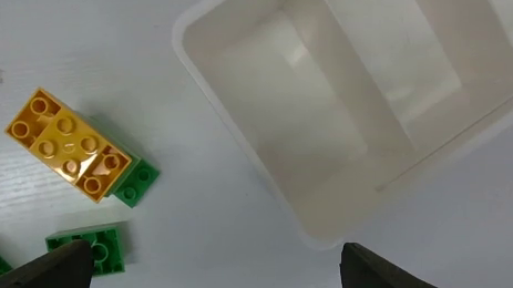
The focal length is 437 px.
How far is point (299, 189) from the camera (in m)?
0.323
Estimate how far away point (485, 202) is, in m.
0.341
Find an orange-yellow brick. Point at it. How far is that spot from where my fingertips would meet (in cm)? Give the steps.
Where the fingertips would meet: at (214, 252), depth ~ 14.9 cm
Orange-yellow brick: at (72, 144), depth ~ 23.8 cm
Ahead = object depth - fingertip depth = 23.8 - 14.9 = 8.9 cm
Right of the fingertips ~ -8.1 cm
Down from the fingertips ~ -4.7 cm
Straight-line distance = sqrt(ahead**2 + right**2 + down**2) = sqrt(8.9**2 + (-8.1)**2 + (-4.7)**2) = 12.9 cm
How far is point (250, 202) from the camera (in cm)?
32.0
